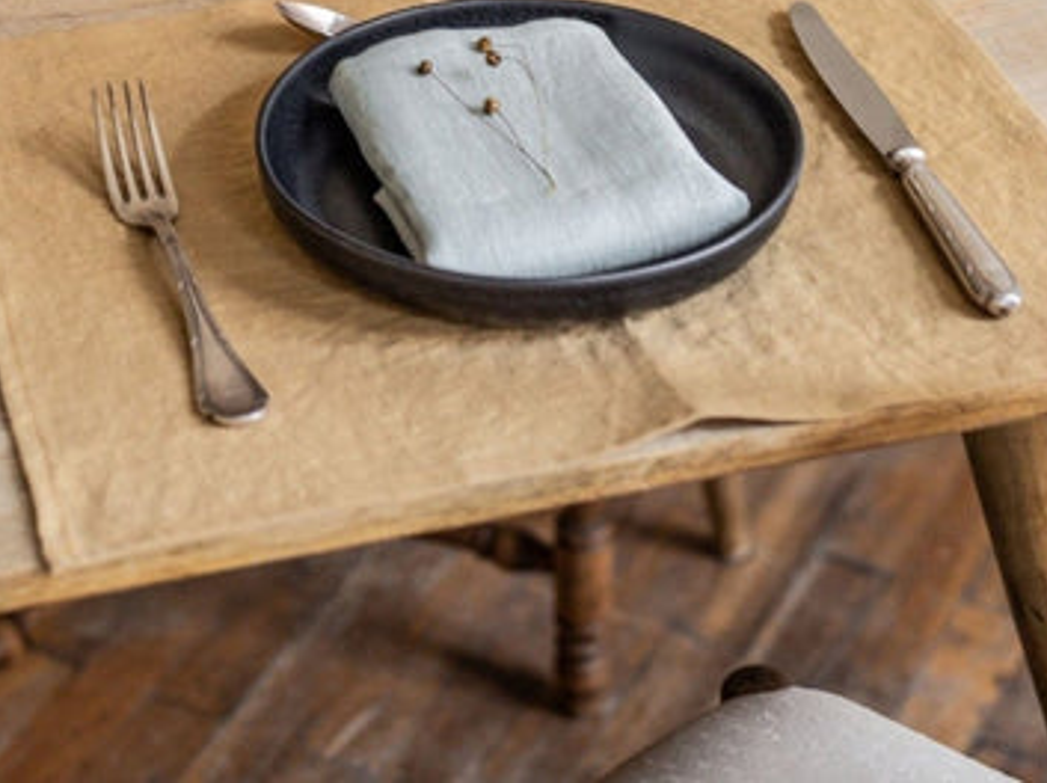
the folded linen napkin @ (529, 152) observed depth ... 5 feet.
